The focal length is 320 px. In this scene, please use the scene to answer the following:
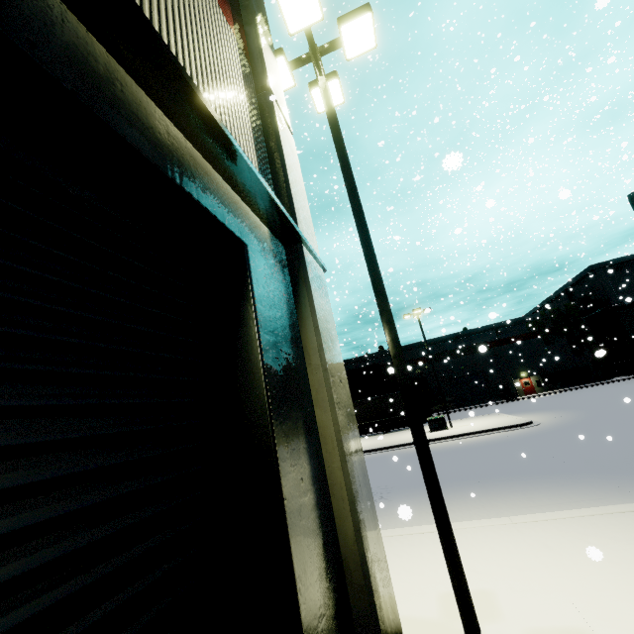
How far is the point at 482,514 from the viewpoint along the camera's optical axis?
8078 mm

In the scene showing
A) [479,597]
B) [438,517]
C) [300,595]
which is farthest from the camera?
[479,597]

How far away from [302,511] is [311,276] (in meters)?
2.40

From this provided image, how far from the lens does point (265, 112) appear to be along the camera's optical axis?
4.38 metres

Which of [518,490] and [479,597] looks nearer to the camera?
[479,597]

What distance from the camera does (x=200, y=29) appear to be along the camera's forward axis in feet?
10.0

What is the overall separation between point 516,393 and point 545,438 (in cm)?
3389

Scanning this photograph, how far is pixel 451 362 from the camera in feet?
158

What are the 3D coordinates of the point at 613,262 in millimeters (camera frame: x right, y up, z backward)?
(41678, 7723, -44531)

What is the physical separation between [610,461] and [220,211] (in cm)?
1395

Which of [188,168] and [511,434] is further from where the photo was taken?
[511,434]

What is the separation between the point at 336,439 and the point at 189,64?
3.52 meters

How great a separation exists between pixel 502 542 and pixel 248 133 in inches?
314

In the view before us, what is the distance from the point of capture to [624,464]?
9.67 m

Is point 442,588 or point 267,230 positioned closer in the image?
point 267,230

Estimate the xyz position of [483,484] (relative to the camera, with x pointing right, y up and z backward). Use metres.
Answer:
(5.48, -5.52, -10.41)

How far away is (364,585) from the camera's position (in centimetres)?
275

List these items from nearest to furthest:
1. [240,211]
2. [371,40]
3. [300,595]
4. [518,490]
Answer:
[300,595] < [240,211] < [371,40] < [518,490]

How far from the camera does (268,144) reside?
423 centimetres

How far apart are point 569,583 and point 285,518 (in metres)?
5.03

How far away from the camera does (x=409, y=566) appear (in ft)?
18.9

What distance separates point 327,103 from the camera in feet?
19.5

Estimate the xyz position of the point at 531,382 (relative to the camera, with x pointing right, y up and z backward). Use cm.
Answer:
(3019, -927, -4462)
